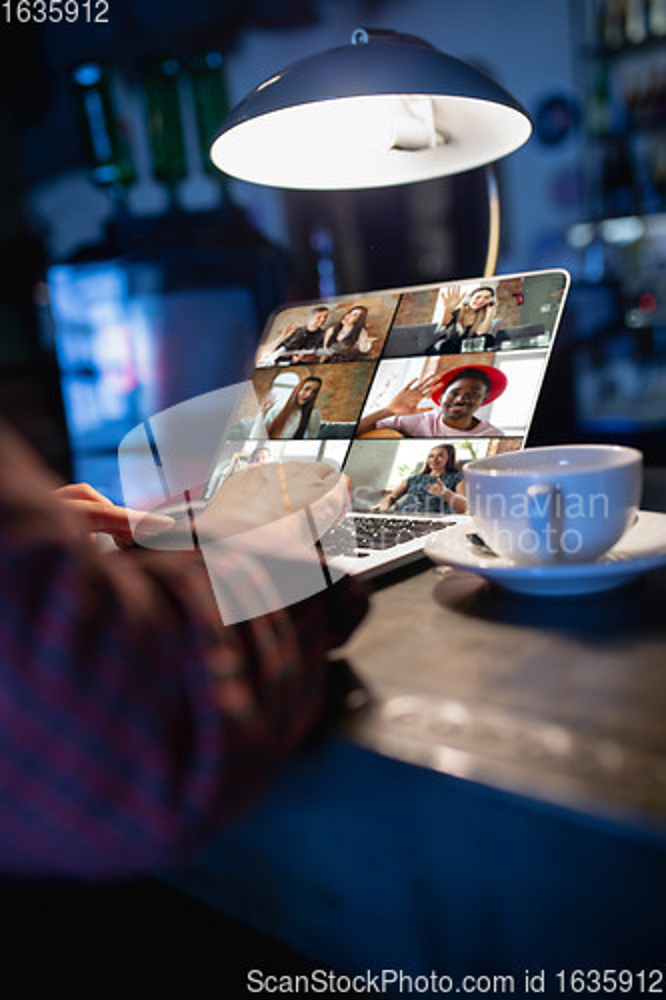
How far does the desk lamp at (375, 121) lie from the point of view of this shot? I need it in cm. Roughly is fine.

Roughly 95 cm from the viewpoint.

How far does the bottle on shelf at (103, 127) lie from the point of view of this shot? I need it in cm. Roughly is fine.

Roughly 252 cm from the viewpoint.

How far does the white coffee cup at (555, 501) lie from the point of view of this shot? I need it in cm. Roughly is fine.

Roughly 66 cm from the viewpoint.

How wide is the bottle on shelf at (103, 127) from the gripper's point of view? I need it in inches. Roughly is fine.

About 3 in, judging by the image.

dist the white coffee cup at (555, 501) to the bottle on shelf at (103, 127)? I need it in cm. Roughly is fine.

Roughly 214 cm in a straight line.

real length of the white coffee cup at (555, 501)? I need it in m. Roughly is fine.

0.10 m, roughly.

